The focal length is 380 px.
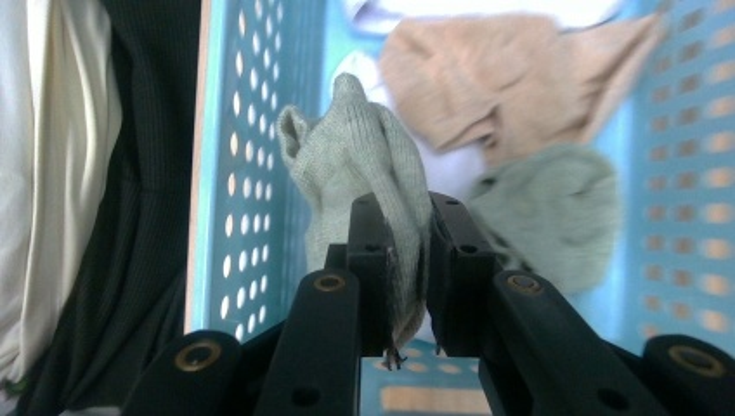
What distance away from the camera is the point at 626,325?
200 mm

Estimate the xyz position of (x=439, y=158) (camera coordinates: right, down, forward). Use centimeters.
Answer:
(3.5, -2.4, 18.4)

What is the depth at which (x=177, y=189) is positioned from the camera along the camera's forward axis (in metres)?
0.232

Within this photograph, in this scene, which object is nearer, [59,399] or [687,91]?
[687,91]

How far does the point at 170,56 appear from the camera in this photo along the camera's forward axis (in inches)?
8.73

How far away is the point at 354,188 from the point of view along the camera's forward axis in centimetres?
11.5

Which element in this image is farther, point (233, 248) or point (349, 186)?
point (233, 248)

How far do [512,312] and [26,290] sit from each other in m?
0.246

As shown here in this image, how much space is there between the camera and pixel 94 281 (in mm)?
230

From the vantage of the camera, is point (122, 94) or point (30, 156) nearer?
point (30, 156)

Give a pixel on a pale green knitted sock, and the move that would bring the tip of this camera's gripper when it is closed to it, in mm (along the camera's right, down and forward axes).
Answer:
(361, 170), offset (-10, -17, -3)

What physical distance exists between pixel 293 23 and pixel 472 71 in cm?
9.8

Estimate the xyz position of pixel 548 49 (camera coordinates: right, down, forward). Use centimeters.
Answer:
(9.2, -8.0, 19.0)

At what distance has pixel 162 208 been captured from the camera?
0.231m

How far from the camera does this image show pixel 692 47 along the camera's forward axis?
17.2cm

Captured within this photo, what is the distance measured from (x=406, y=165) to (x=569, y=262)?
120mm

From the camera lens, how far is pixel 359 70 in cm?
19.6

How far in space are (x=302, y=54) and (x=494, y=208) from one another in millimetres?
132
